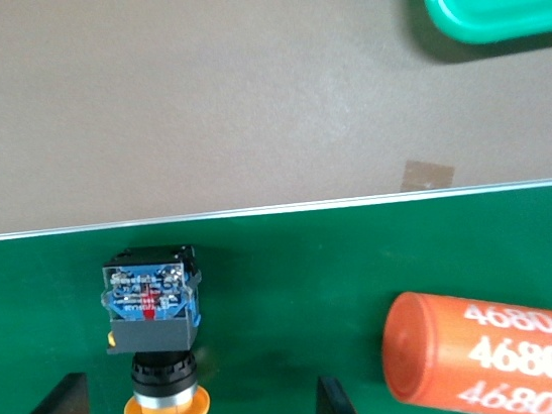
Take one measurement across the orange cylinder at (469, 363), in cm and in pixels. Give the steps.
Physical size: about 4.5 cm
Edge pixels: (463, 411), (478, 301)
Size in pixels = sqrt((478 - 463)^2 + (411 - 301)^2) = 111 px
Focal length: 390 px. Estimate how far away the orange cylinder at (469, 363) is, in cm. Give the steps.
Distance = focal length * physical size / size in pixels = 390 * 4.5 / 111 = 15.8 cm
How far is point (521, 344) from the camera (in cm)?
15.0
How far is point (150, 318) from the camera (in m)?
0.155
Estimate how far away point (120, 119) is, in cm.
24.1
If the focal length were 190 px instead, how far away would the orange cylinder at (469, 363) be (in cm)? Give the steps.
Distance = focal length * physical size / size in pixels = 190 * 4.5 / 111 = 7.7 cm
